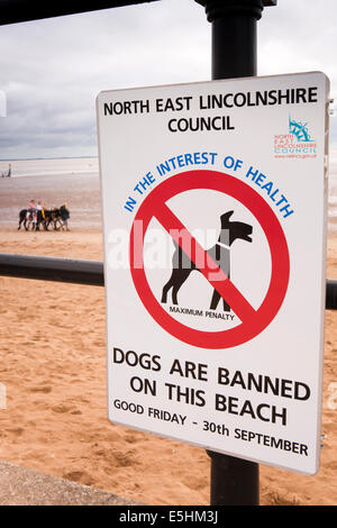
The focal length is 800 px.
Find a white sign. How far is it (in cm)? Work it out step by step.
Pixel: (216, 264)
Endpoints: (209, 82), (226, 453)
Size in the image = √((226 - 209)² + (453 - 82)²) = 371 px
True size ≈ 59.0 cm
Depth = focal length · true size / size in the image = 800 · 59.0 / 371 = 127.2 cm
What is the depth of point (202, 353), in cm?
131.1
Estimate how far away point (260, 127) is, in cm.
119.4
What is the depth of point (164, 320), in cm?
133.4
